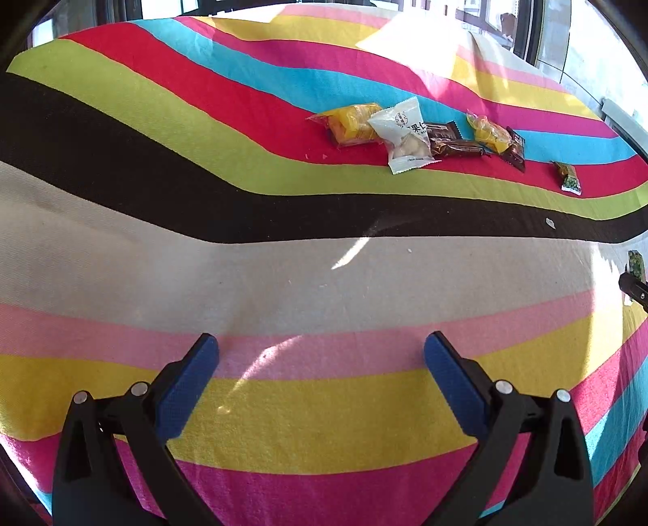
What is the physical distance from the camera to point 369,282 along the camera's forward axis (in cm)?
13.5

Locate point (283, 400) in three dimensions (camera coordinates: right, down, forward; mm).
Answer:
(-17, 59, 98)

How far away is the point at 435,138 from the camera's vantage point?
8.81 inches

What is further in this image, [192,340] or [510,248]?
[510,248]

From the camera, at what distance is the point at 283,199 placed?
17.5cm

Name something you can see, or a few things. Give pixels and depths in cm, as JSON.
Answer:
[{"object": "small yellow bag", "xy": [488, 132], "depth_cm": 23.1}, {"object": "striped cloth", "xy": [284, 259], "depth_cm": 14.4}, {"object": "white packet", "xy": [403, 136], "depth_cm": 19.0}]

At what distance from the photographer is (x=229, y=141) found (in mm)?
151

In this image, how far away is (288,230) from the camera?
0.519 ft

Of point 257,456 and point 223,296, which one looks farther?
point 223,296

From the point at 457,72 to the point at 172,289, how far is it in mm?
399

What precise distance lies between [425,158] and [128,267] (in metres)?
0.243

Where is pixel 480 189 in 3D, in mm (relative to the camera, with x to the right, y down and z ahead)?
(150, -73, 194)

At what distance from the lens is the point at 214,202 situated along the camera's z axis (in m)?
0.148

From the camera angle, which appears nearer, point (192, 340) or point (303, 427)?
point (303, 427)

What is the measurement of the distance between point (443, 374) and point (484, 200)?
0.559 ft

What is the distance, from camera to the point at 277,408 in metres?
0.096

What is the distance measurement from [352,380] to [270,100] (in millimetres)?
228

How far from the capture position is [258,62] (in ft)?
0.624
